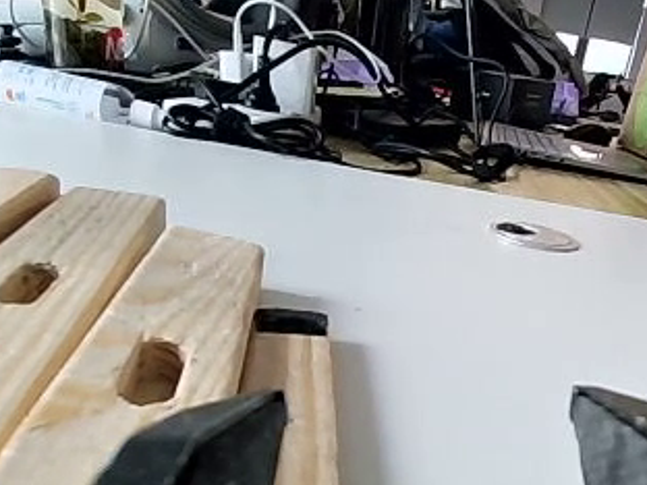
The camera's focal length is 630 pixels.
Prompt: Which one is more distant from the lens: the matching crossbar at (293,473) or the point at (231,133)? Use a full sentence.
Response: Looking at the matching crossbar at (293,473) and the point at (231,133), the one further back is the point at (231,133).

